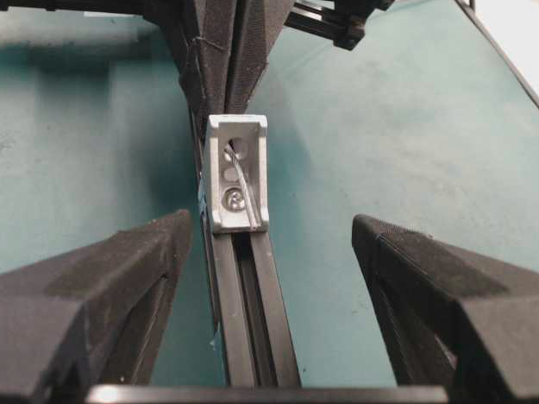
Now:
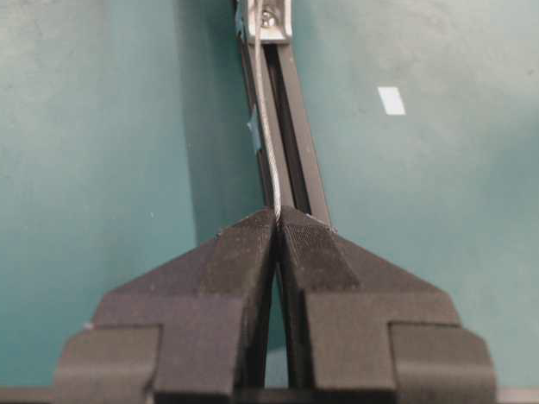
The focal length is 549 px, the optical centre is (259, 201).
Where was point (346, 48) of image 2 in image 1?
[338, 222]
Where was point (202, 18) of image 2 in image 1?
[158, 188]
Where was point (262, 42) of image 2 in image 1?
[230, 231]
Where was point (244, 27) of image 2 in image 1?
[207, 210]
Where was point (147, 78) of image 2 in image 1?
hidden
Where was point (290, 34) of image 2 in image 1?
[266, 220]
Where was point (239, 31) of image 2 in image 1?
[202, 212]
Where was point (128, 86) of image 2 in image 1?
hidden
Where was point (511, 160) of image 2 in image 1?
out of view
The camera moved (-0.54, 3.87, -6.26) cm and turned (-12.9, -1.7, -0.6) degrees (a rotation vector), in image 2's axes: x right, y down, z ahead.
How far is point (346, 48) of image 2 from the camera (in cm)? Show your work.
In image 1: (338, 222)
Lens distortion: small
Corrected for the turn = (338, 222) rotated by (12.9, 1.7, 0.6) degrees = (357, 98)
Shift in y = 98 - 48 = 50 px
Pixels from centre = 98 - 201 = -103 px
Depth = (focal length * move down - pixels from centre * move ahead) / shift = (549 * 3.87 - (-103) * (-6.26)) / 50 = (2124.63 - 644.78) / 50 = 1479.85 / 50 = 29.6 cm
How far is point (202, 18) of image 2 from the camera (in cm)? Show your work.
In image 1: (158, 188)
Lens distortion: small
Corrected for the turn = (158, 188) rotated by (12.9, 1.7, 0.6) degrees = (173, 61)
Shift in y = 61 - 18 = 43 px
Pixels from centre = 61 - 201 = -140 px
Depth = (focal length * move down - pixels from centre * move ahead) / shift = (549 * 3.87 - (-140) * (-6.26)) / 43 = (2124.63 - 876.4) / 43 = 1248.23 / 43 = 29.0 cm
